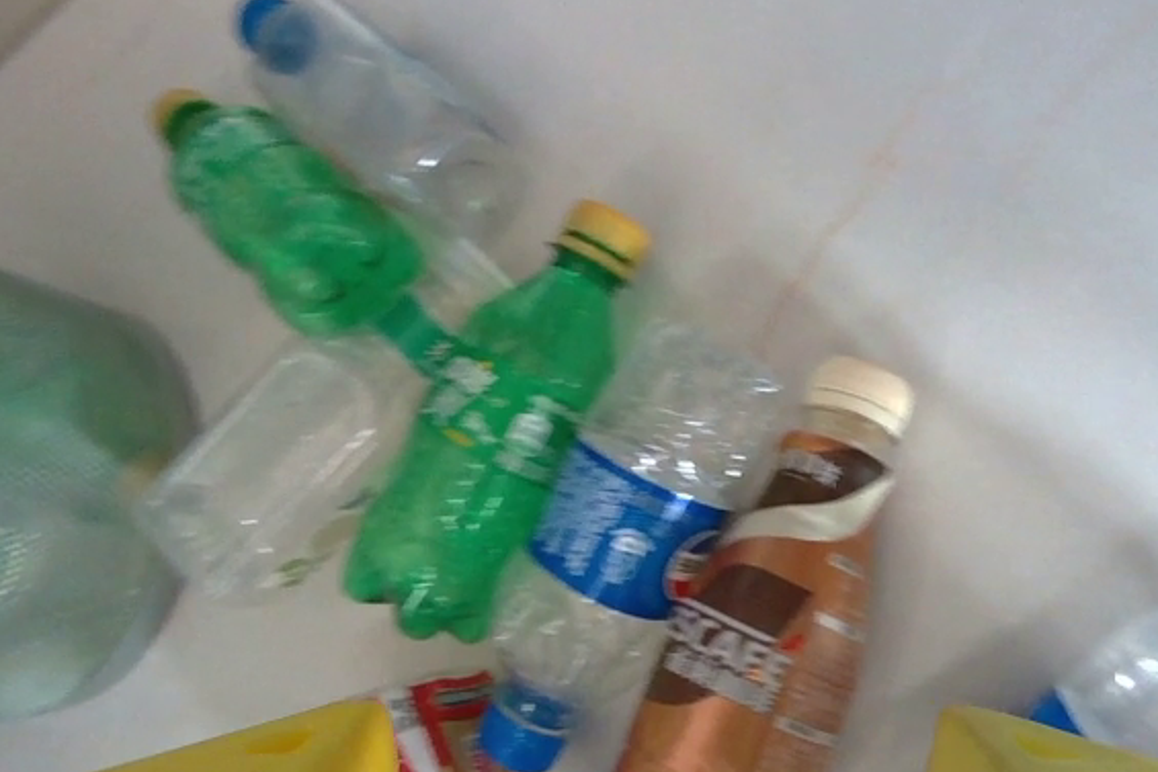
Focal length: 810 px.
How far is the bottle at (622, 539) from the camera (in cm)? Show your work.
Actual size ≈ 15.2 cm
Opposite edges: (506, 764), (720, 351)
Size in pixels = √((720 - 506)² + (764 - 351)²) = 465 px
Depth = focal length × actual size / size in pixels = 810 × 15.2 / 465 = 26.5 cm
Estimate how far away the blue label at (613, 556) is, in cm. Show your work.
Actual size ≈ 3.9 cm
Opposite edges: (594, 598), (649, 481)
Size in pixels = √((649 - 594)² + (598 - 481)²) = 129 px
Depth = focal length × actual size / size in pixels = 810 × 3.9 / 129 = 24.5 cm
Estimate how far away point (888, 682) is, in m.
0.260
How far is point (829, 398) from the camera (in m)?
0.250
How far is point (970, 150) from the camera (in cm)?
27.3
